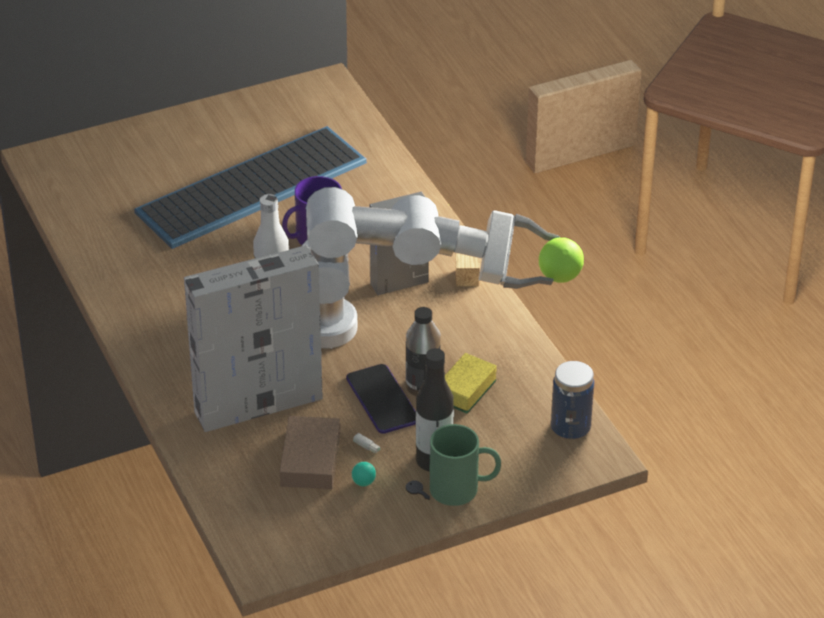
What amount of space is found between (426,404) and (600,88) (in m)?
2.20

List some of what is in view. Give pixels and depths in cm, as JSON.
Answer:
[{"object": "key", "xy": [416, 488], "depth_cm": 376.6}, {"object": "bottle", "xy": [418, 347], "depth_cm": 386.3}]

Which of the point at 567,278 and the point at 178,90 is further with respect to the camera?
the point at 178,90

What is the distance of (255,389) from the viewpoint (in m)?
3.85

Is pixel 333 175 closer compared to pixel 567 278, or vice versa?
pixel 567 278

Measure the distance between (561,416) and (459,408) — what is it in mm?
185

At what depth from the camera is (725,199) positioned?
18.902 ft

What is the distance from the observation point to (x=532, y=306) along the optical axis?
5454 mm

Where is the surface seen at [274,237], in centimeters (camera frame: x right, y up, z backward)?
(-23.5, 12.2, -399.7)

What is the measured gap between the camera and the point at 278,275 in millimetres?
3717

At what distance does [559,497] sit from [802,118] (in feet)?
5.82

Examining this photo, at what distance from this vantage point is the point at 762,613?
186.45 inches

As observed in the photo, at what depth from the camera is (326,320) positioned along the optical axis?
4011 millimetres

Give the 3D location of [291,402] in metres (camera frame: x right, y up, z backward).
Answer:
(-0.201, -0.157, -3.906)

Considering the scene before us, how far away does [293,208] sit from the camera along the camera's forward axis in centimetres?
417.7

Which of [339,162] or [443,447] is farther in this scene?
[339,162]

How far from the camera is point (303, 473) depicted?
375.0 cm

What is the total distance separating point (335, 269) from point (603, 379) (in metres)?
1.47
